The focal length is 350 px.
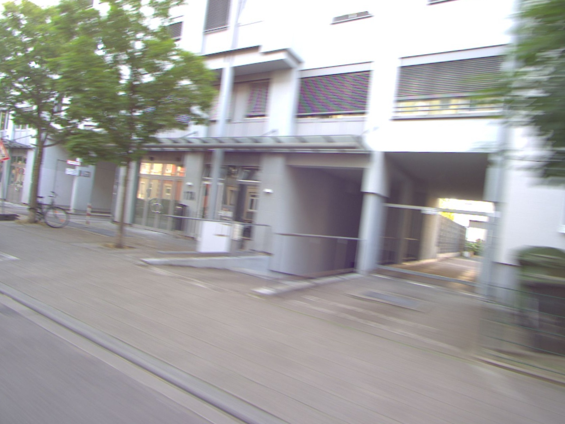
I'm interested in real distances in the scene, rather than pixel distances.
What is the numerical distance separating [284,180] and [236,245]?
2892 mm

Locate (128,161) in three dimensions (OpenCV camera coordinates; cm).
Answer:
(-413, -129, 959)

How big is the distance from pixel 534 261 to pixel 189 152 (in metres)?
12.2

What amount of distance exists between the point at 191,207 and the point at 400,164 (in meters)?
8.04

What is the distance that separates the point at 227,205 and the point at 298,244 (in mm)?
4664

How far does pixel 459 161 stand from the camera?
9895 millimetres

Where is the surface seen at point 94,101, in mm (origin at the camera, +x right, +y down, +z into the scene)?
(-3982, -2249, 7653)

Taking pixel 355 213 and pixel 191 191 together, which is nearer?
pixel 191 191

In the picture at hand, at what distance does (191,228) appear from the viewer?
13865 millimetres

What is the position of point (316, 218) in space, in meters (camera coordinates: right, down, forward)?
(1.39, 0.24, 14.03)

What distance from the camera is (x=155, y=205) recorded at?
15719 millimetres

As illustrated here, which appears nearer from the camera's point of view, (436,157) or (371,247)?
(436,157)

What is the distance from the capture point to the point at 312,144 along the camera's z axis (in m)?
11.4

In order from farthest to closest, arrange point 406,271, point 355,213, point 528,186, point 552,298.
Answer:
point 355,213 → point 406,271 → point 528,186 → point 552,298

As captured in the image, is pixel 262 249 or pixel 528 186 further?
pixel 262 249

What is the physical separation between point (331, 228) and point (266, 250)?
4428 mm

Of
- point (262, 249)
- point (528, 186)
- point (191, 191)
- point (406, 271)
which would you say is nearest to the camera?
point (528, 186)

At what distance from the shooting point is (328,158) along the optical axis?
1102 cm

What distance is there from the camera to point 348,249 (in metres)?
17.1

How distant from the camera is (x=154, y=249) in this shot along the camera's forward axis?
10.2 m

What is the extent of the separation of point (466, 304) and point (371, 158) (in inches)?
181

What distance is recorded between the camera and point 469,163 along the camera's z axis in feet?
32.6

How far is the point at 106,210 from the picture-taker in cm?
2525
